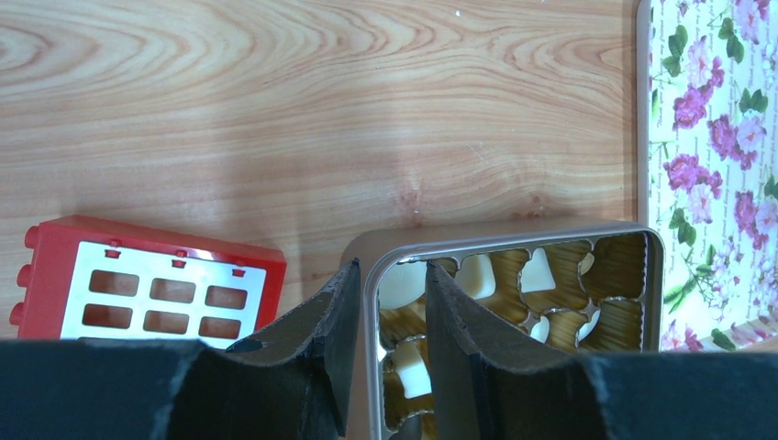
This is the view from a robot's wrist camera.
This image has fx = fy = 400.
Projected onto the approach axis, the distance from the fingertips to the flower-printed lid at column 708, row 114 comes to 7 inches.
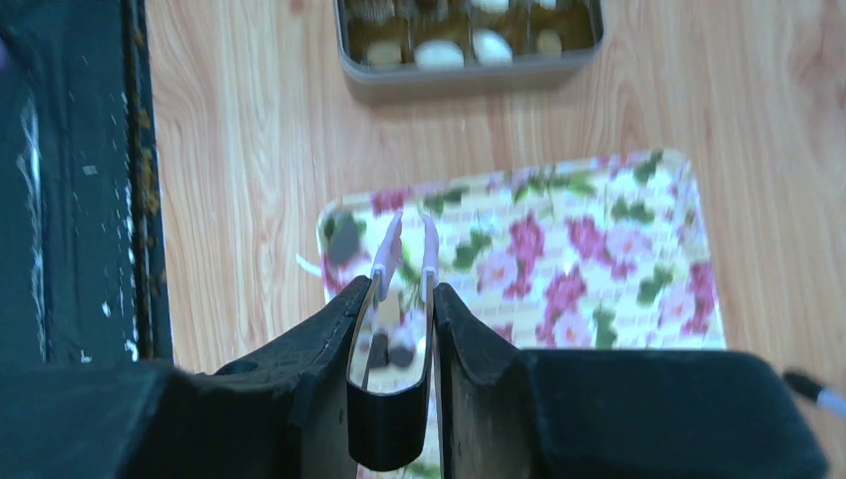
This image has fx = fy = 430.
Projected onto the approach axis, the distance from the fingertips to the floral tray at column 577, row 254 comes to 5 inches.
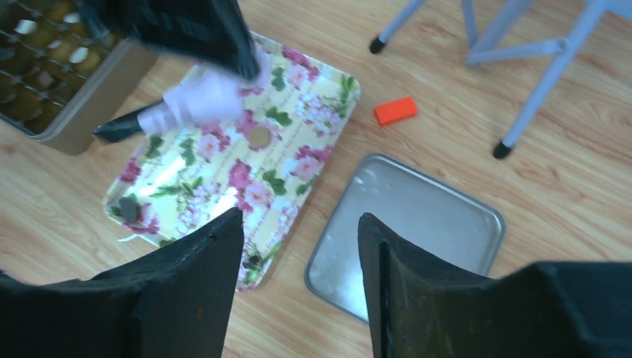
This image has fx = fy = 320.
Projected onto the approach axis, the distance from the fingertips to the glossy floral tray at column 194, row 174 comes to 7 inches.
